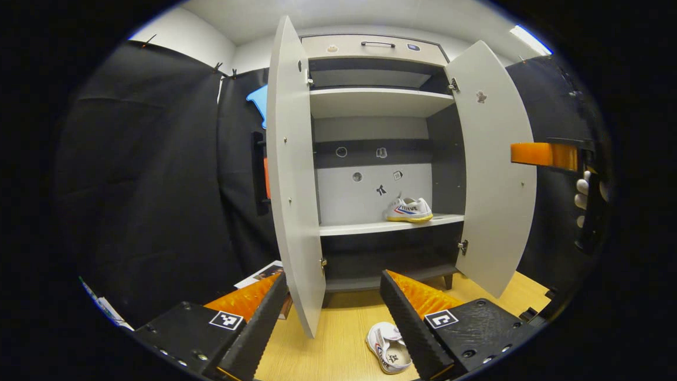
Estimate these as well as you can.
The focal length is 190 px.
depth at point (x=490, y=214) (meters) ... 0.35
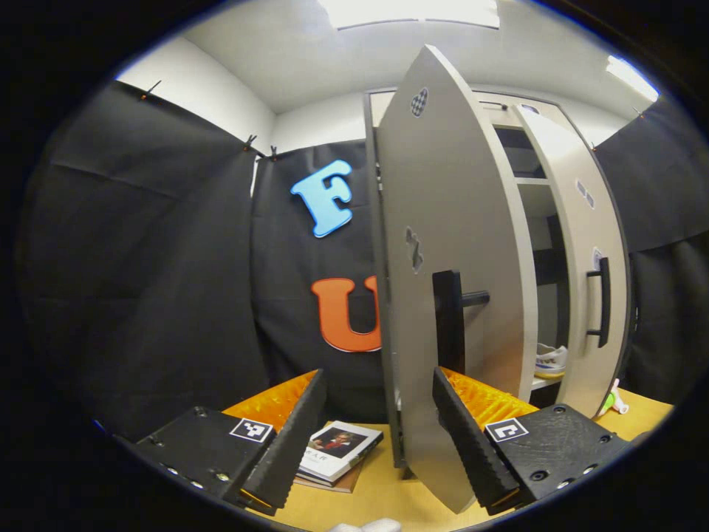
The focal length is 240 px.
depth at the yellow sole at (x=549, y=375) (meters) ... 0.27
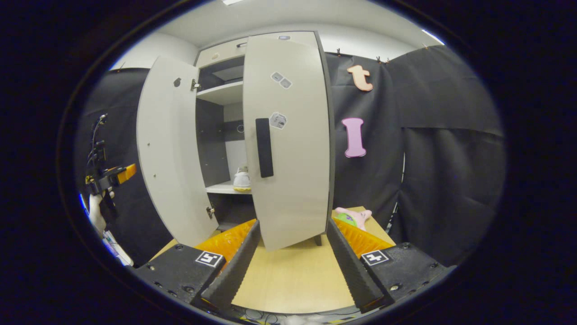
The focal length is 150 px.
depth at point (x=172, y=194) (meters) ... 0.32
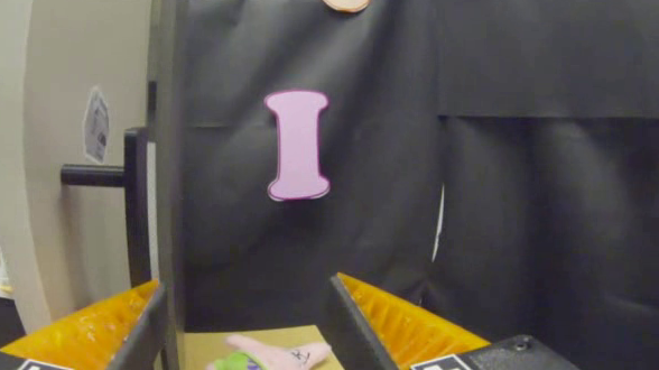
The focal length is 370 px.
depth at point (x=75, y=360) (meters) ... 0.07
